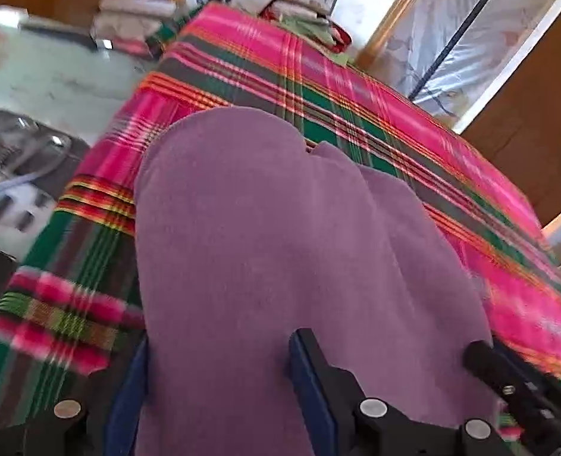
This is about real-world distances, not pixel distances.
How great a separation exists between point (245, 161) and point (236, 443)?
117mm

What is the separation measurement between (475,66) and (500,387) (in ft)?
6.248

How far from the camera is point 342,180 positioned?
0.211 meters

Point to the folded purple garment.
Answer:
(285, 253)

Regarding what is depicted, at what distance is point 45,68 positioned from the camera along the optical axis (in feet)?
1.279

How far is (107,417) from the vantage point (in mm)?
68

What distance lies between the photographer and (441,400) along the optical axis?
173mm

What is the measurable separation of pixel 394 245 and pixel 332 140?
15.1cm

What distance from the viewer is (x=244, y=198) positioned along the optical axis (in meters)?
0.153

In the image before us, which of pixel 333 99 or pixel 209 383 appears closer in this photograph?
pixel 209 383

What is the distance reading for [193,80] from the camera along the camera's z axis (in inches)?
11.42

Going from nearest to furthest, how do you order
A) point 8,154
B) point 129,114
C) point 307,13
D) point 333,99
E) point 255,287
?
point 255,287
point 129,114
point 8,154
point 333,99
point 307,13

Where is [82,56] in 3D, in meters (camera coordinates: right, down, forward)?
(-0.282, -0.260, 0.439)

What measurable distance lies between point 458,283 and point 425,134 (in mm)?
357

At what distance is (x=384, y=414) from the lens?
0.076m

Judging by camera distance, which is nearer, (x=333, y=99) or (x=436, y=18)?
(x=333, y=99)

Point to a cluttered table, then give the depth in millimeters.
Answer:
(35, 62), 390 millimeters

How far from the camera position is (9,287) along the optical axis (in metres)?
0.134

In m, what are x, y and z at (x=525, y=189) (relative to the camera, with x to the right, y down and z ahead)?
(0.935, -0.150, 1.146)
